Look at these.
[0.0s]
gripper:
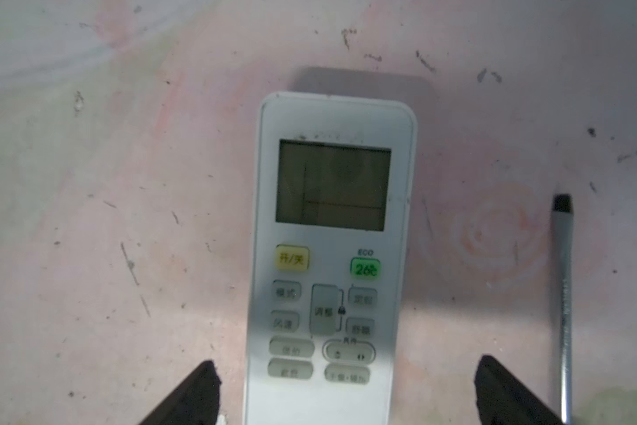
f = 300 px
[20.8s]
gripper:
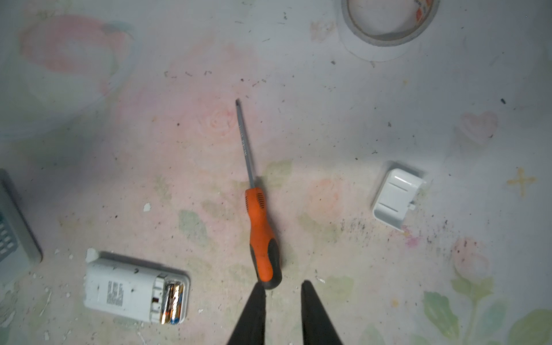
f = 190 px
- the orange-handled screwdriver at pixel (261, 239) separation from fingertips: 111 mm.
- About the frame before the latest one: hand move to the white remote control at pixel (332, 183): Left by 2 mm, up by 46 mm and forward by 36 mm.
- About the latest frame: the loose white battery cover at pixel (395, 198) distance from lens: 211 mm.
